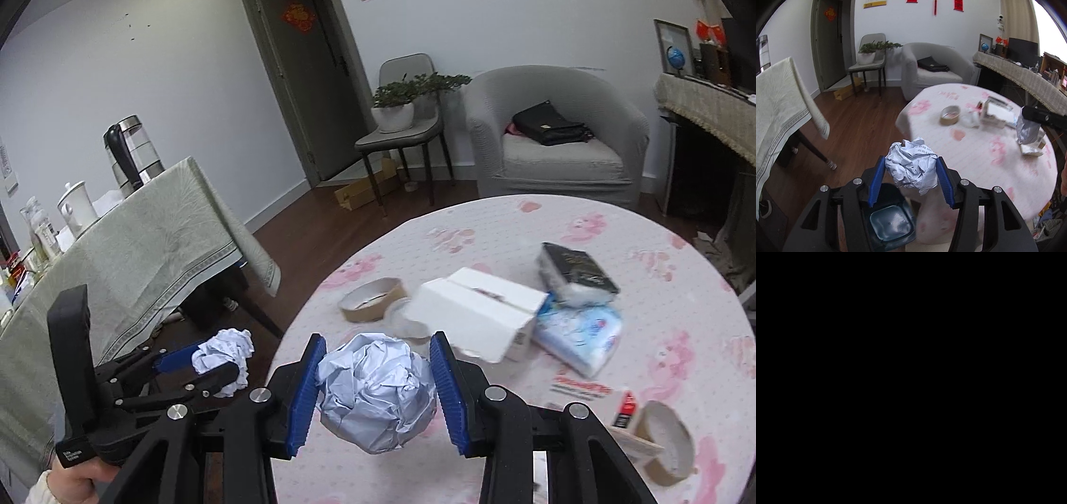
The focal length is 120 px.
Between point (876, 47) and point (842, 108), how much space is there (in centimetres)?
79.2

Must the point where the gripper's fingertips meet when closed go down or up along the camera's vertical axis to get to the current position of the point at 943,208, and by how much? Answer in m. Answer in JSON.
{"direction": "down", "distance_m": 0.077}

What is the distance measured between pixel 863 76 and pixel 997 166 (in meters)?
1.745

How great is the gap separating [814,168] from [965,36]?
7.248 ft

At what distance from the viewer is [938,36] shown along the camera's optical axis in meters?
1.201

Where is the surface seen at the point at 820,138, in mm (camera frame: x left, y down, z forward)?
(809, 93, 858)

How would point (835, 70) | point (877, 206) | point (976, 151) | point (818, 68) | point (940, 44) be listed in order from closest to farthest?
point (976, 151)
point (877, 206)
point (940, 44)
point (818, 68)
point (835, 70)

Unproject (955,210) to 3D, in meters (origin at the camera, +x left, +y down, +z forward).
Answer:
(-0.059, 0.106, 0.120)

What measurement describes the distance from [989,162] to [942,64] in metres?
1.329

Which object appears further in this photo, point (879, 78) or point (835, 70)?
point (835, 70)

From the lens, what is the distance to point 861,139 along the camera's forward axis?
0.882 metres

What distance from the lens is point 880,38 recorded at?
3.814 feet

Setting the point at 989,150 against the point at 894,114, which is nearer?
the point at 989,150

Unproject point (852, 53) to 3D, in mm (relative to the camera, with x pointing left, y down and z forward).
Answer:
(833, -1077, 1324)

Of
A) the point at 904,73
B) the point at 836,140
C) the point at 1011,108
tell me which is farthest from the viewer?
the point at 904,73

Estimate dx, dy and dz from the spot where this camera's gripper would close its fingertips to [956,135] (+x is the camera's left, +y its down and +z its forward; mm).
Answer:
(-84, -23, 75)

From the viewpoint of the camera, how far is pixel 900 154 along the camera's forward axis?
110 mm

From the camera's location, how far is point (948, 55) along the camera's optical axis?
46.14 inches

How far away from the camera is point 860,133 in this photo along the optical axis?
36.74 inches

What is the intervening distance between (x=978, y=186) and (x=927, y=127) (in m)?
0.134

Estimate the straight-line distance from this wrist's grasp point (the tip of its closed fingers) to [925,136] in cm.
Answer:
7.8

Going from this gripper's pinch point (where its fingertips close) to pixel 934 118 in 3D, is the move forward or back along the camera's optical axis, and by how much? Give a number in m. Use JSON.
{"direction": "forward", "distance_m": 0.108}

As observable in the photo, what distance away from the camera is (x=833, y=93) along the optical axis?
63.09 inches

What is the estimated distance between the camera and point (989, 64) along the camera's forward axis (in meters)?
1.060

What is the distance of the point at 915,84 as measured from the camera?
1.022m

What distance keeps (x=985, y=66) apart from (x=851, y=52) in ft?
8.554
